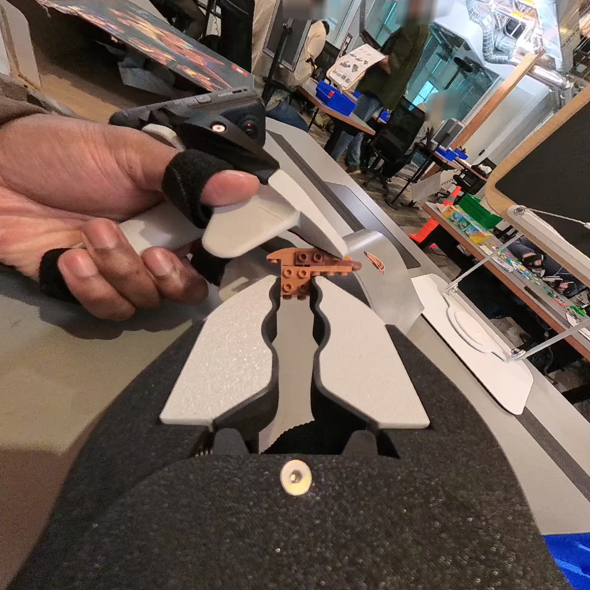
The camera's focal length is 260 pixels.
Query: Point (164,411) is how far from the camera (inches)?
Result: approx. 2.5 inches
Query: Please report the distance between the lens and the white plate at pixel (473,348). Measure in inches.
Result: approx. 15.0 inches
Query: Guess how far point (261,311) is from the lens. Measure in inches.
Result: approx. 4.0 inches
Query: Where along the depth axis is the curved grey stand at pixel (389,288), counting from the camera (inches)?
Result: approx. 11.9 inches
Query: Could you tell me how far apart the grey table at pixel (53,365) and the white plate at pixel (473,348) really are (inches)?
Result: approx. 18.3 inches
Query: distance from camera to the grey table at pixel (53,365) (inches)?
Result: approx. 5.8 inches
